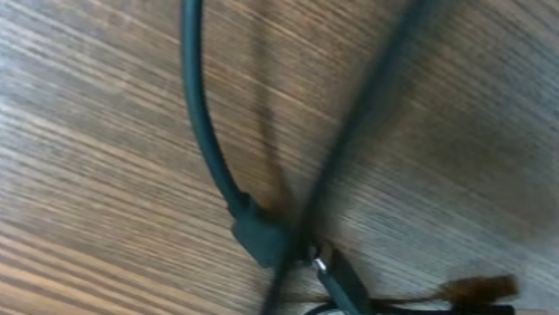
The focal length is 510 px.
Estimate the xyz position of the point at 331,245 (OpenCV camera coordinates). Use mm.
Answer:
(17, 29, 160)

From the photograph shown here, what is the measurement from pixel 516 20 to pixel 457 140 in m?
0.04

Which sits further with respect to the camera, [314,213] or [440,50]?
[314,213]

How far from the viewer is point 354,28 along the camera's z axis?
0.414 feet

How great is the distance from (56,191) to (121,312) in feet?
0.16

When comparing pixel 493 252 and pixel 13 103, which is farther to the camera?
pixel 493 252

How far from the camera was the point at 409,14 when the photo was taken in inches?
4.93

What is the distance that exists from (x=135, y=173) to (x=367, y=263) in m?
0.08

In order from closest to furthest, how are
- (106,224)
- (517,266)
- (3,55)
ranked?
1. (3,55)
2. (106,224)
3. (517,266)

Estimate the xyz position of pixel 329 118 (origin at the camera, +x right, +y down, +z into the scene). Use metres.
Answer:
(0.014, -0.010, 0.138)

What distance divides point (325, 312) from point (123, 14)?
11.5cm

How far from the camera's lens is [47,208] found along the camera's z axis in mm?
146

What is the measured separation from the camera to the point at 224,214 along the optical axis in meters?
0.15

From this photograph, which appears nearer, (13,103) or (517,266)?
(13,103)

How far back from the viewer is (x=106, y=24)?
0.400ft

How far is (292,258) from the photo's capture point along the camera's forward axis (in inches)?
6.34

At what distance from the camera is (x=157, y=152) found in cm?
13.9

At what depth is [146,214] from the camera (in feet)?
0.49

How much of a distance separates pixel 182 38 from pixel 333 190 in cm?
6.0

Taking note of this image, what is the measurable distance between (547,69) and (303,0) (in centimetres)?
6.9

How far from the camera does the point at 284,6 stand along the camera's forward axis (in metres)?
0.12

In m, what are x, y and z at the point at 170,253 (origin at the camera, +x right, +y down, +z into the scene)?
(-0.034, 0.030, 0.157)

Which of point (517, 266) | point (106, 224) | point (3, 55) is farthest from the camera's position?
point (517, 266)
